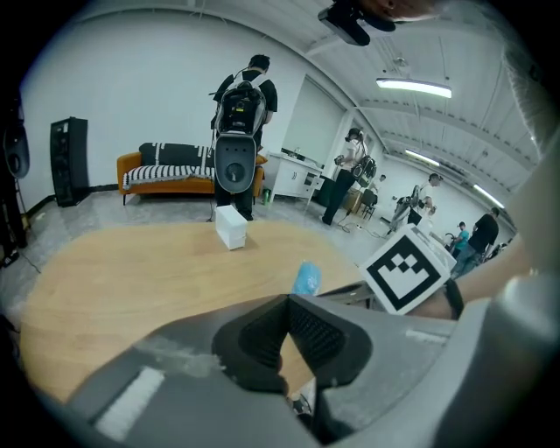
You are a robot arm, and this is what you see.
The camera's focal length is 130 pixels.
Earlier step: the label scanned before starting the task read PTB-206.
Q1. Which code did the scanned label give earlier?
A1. PTB-206

Q2. Compared with the small white box located at <232, 227>, is the blue trash located at <306, 279> closer to the camera?
A2. Yes

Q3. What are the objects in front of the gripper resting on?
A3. A light wooden-looking table

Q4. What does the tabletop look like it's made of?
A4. It looks like it's made of light-coloured wood.

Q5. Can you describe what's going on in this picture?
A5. A gripper is held over a table with a small white box and a crumpled-looking blue item on it. Behind the table are an orange sofa and a person wearing a backpack-like device, with several other people around the bright room.

